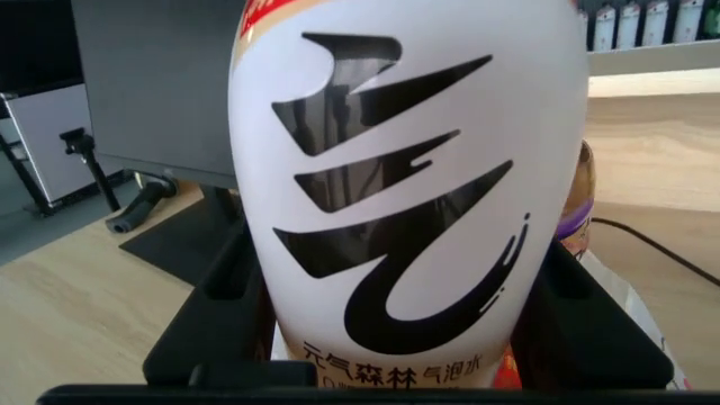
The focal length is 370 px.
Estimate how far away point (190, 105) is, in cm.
42.6
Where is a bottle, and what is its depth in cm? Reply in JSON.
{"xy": [406, 125], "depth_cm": 5.4}
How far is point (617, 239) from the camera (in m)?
0.39
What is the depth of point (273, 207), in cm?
6.6
